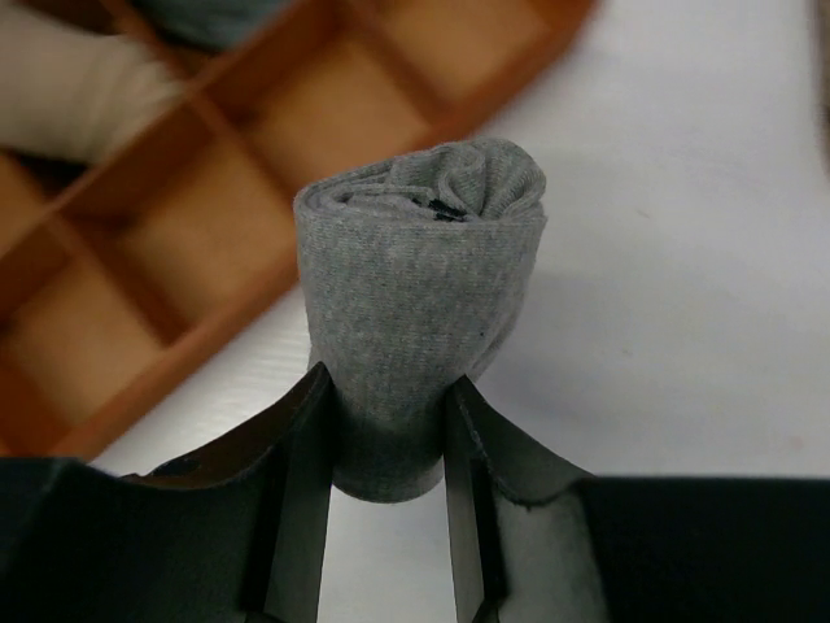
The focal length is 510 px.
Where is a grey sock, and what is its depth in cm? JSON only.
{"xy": [419, 243], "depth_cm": 10.0}
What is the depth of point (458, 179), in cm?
12.0
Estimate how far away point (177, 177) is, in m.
0.263
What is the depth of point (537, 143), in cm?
27.2
